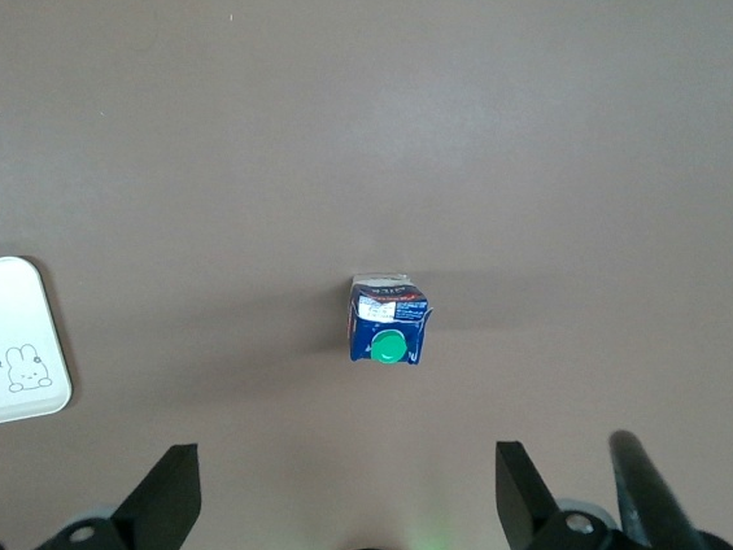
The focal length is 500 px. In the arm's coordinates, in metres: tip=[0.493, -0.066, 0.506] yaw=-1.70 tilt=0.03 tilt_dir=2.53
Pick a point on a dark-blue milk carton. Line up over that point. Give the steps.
Dark-blue milk carton: pixel (391, 311)
Spot straight below the gripper: (373, 259)
Gap right in the picture: about 0.019 m
Gap up in the picture: about -0.025 m
Picture right, in the arm's axes = (cos(yaw), sin(yaw)) = (cos(-1.70), sin(-1.70)) = (-0.129, -0.992)
Picture up, in the arm's axes = (-sin(yaw), cos(yaw)) = (0.992, -0.129)
Move = gap right * picture right + gap up * picture up = 0.019 * (-0.129, -0.992) + (-0.025) * (0.992, -0.129) = (-0.027, -0.016) m
Goal = tip + move = (0.493, -0.066) + (-0.027, -0.016) = (0.466, -0.082) m
Length of the move = sqrt((-0.027)^2 + (-0.016)^2) = 0.031 m
Lined up to begin with (within 0.02 m)? 0.031 >= 0.02, so no
